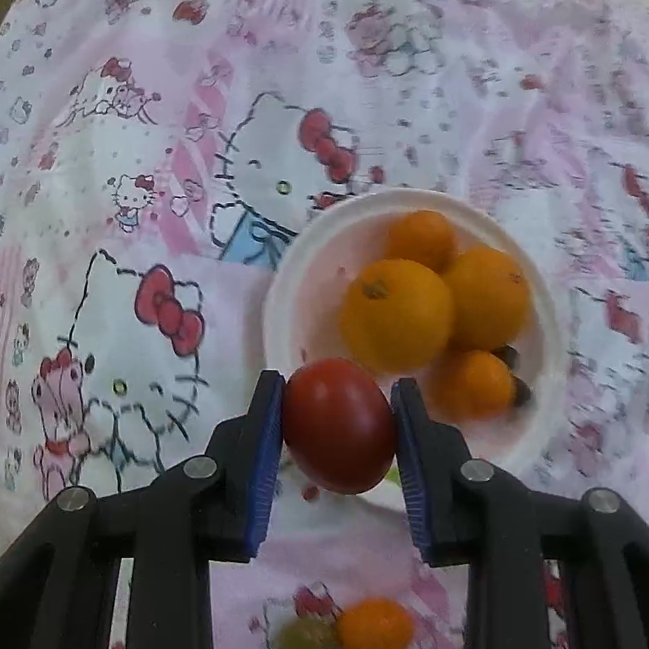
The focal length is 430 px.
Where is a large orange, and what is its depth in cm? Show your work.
Pixel: (397, 309)
Edges: (339, 316), (452, 316)
Span in the image = 452 − 339 = 113 px
Physical span ≈ 6.0 cm
Depth = focal length × physical span / span in the image = 430 × 6.0 / 113 = 22.8 cm
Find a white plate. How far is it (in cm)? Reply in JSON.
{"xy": [343, 240], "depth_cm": 25.8}
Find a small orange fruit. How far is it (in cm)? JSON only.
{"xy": [374, 630], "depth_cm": 16.8}
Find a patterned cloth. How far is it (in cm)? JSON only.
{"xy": [265, 38], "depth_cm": 30.4}
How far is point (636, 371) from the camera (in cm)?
27.1
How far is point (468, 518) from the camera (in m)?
0.07
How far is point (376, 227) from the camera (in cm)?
26.8
